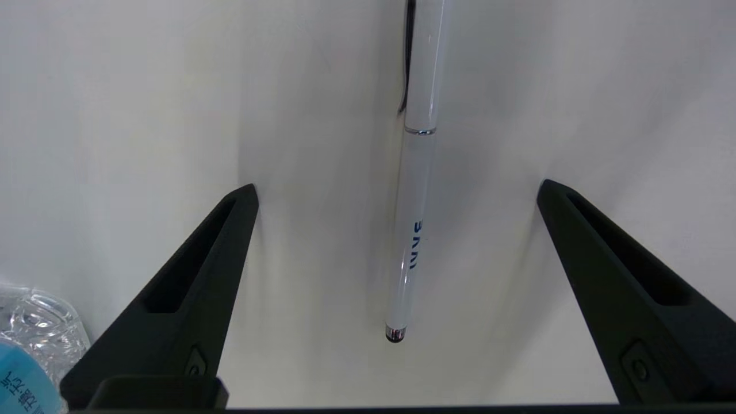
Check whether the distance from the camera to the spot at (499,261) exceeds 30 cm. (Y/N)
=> N
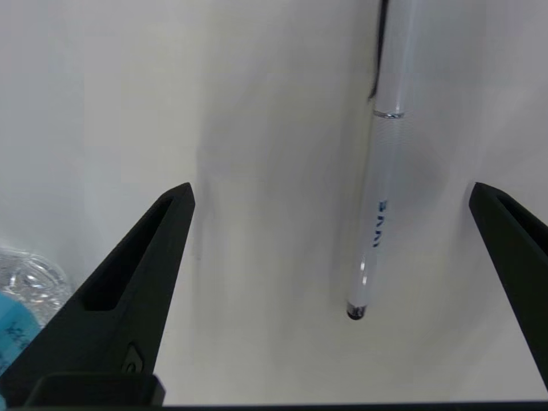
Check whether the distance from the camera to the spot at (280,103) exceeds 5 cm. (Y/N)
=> Y
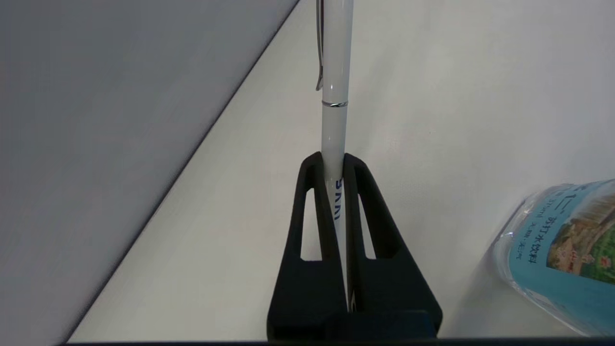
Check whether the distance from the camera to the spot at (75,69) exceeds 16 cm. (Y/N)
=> N
